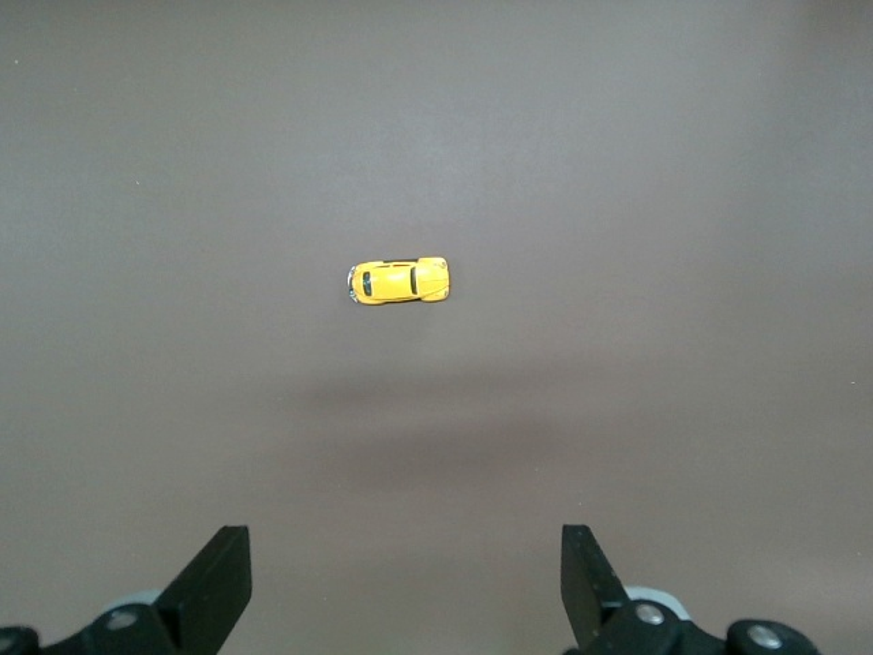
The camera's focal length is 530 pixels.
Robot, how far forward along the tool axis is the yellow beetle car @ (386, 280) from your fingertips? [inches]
16.2 in

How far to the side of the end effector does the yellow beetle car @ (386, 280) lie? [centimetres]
4.8 cm to the left

